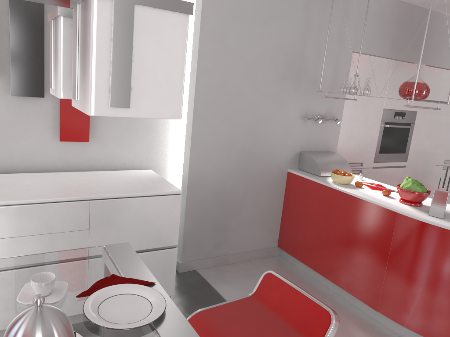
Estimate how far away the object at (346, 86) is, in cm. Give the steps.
Edge pixels: (348, 76), (344, 93)
Real size ≈ 14.9 cm
Size in pixels = √((348 − 344)² + (93 − 76)²) = 17 px
Focal length ≈ 390 px
Distance = focal length × real size ÷ size in pixels = 390 × 14.9 ÷ 17 = 341.8 cm
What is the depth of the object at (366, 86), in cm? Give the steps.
Edge pixels: (366, 78), (366, 96)
Real size ≈ 14.9 cm
Size in pixels = 96 − 78 = 18 px
Distance = focal length × real size ÷ size in pixels = 390 × 14.9 ÷ 18 = 322.8 cm
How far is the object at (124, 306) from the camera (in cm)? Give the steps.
Edge pixels: (83, 307), (165, 307)
Real size ≈ 22.3 cm
Size in pixels = 165 − 83 = 82 px
Distance = focal length × real size ÷ size in pixels = 390 × 22.3 ÷ 82 = 106.1 cm
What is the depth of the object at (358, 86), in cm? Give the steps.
Edge pixels: (359, 77), (358, 95)
Real size ≈ 14.9 cm
Size in pixels = √((359 − 358)² + (95 − 77)²) = 18 px
Distance = focal length × real size ÷ size in pixels = 390 × 14.9 ÷ 18 = 322.8 cm
